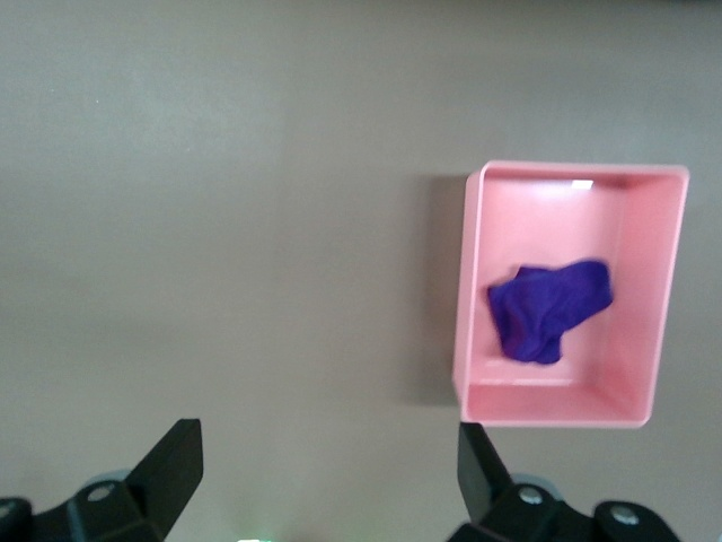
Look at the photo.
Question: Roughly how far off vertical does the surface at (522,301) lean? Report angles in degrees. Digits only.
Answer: 73

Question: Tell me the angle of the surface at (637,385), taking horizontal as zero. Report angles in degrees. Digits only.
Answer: 86

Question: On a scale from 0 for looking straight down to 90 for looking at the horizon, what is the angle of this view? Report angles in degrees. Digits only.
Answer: 11

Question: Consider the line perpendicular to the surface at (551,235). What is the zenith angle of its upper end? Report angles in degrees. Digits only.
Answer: 1

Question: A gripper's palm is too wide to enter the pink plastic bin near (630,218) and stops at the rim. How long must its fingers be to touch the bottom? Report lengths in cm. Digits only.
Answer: 9.4

